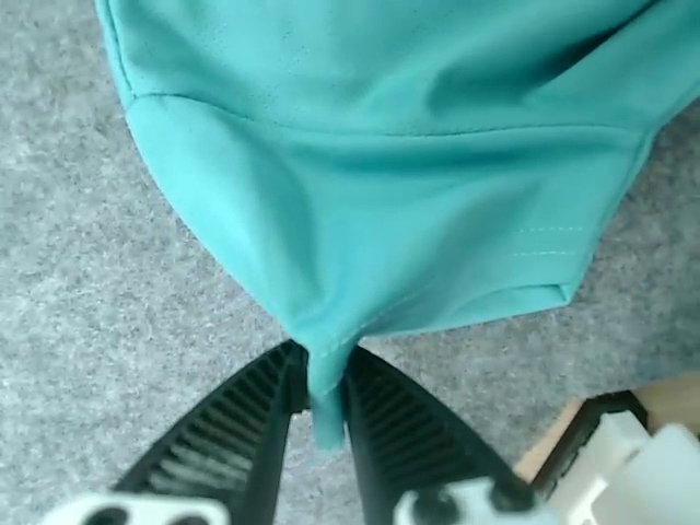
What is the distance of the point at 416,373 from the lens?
174mm

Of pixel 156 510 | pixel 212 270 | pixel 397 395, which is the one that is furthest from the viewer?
pixel 212 270

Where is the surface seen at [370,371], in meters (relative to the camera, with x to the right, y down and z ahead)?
(0.005, 0.026, 0.119)

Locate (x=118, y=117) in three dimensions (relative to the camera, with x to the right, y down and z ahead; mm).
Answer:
(-68, -43, 147)

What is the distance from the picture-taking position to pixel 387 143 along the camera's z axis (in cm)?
13.1

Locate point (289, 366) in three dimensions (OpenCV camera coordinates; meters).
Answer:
(-0.014, 0.025, 0.118)

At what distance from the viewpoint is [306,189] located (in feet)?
0.442

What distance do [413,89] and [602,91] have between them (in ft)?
0.158

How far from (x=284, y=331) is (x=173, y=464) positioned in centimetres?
8.7

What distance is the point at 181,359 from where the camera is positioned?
17.7 centimetres

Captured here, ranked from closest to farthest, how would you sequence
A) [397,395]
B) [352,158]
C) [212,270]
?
1. [397,395]
2. [352,158]
3. [212,270]

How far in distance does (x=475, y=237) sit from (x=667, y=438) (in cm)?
9.5

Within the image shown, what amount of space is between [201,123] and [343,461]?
5.22 inches

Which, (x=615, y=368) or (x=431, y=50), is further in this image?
(x=615, y=368)

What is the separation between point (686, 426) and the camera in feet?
0.593

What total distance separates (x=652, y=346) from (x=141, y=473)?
0.519ft

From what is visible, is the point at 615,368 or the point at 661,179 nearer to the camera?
the point at 661,179

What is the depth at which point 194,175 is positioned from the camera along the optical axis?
135mm

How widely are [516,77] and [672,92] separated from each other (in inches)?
1.55

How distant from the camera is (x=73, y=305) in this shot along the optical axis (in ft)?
0.562

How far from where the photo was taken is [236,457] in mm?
87

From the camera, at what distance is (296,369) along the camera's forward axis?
0.119 metres

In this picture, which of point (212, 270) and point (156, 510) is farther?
point (212, 270)
